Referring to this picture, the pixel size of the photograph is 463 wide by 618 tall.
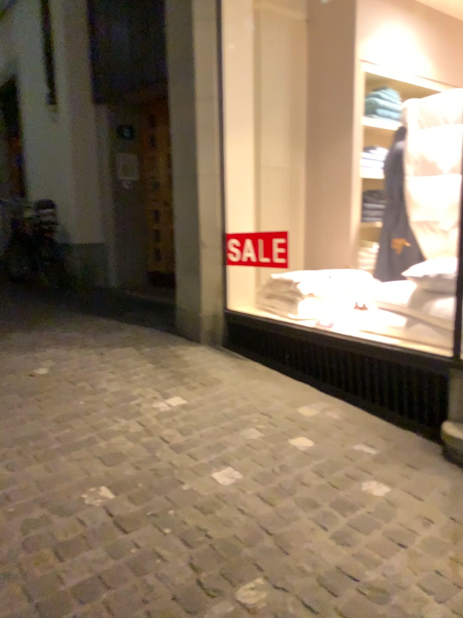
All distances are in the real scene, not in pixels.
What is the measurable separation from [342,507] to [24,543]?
117cm

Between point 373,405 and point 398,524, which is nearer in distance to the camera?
point 398,524

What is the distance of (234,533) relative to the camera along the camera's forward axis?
1.81 m

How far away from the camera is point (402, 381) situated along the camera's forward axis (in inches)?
106

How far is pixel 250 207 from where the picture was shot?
4.02 metres

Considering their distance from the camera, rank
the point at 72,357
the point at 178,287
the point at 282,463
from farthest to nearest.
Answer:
the point at 178,287 > the point at 72,357 > the point at 282,463

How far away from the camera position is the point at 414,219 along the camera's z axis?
11.7ft

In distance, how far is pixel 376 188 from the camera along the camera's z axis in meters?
4.82

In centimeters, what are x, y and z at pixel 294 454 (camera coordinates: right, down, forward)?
(30, 70, 235)

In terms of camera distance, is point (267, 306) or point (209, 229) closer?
point (267, 306)

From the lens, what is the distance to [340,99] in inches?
159

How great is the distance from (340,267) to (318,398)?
1.73 m

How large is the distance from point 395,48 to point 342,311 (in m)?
2.49

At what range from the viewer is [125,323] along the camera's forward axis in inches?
178

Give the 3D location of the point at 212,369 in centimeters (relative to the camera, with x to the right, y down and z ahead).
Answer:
(-12, 45, 337)

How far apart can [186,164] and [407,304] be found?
1892 mm

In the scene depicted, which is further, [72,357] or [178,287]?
[178,287]

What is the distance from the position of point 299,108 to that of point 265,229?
1.11 m

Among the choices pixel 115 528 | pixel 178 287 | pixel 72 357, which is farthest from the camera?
pixel 178 287

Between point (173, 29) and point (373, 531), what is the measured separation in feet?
11.3

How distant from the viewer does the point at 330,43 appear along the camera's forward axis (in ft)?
13.1

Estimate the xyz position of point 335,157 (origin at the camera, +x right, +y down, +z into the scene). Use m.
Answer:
(0.86, -1.19, 4.16)

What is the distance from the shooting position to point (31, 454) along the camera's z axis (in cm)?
231
